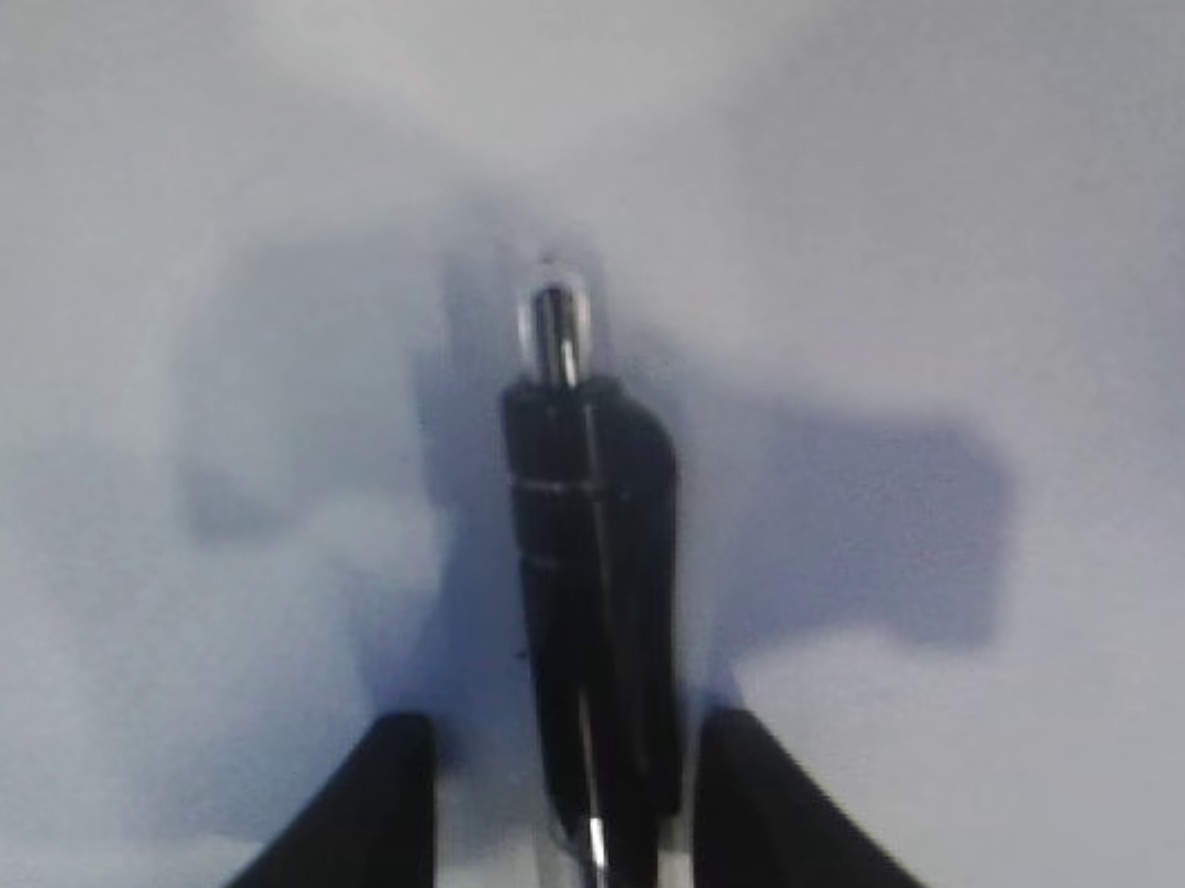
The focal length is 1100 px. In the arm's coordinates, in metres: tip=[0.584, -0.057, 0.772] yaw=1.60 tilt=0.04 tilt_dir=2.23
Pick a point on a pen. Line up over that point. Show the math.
Pen: pixel (591, 458)
Going straight down, the gripper lands at: (565, 790)
Offset right in the picture ≈ 0.001 m
Offset up in the picture ≈ 0.040 m
Picture right, in the arm's axes = (cos(yaw), sin(yaw)) = (cos(1.60), sin(1.60)) = (-0.029, 1.000)
Picture up, in the arm's axes = (-sin(yaw), cos(yaw)) = (-1.000, -0.029)
Move = offset right × picture right + offset up × picture up = 0.001 × (-0.029, 1.000) + 0.040 × (-1.000, -0.029) = (-0.040, 0.000) m
Target = tip + move = (0.584, -0.057) + (-0.040, 0.000) = (0.544, -0.057) m
Distance to move = √((-0.040)² + 0.000²) = 0.040 m
Already lined up (within 0.02 m)? 0.040 ≥ 0.02, so no
